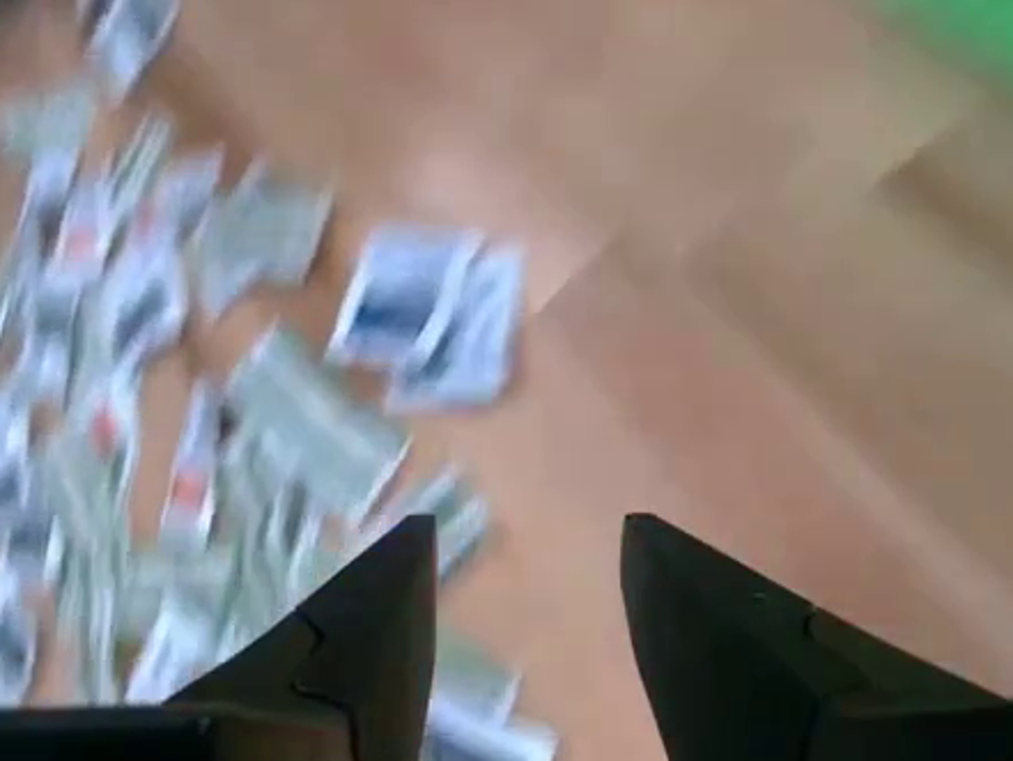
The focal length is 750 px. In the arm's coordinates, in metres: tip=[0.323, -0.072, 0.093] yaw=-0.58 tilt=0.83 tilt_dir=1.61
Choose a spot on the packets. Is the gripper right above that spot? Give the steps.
Packets: at (476, 677)
Spot straight below the gripper: (725, 582)
Offset right in the picture ≈ -0.075 m
Offset up in the picture ≈ -0.025 m
Picture right, in the arm's axes = (cos(yaw), sin(yaw)) = (cos(-0.58), sin(-0.58)) = (0.836, -0.548)
Picture up, in the arm's axes = (-sin(yaw), cos(yaw)) = (0.548, 0.836)
Move = offset right × picture right + offset up × picture up = -0.075 × (0.836, -0.548) + (-0.025) × (0.548, 0.836) = (-0.076, 0.020) m
Goal = tip + move = (0.323, -0.072) + (-0.076, 0.020) = (0.247, -0.052) m
Distance to move = √((-0.076)² + 0.020²) = 0.079 m
Lined up (within 0.02 m)? 0.079 ≥ 0.02, so no
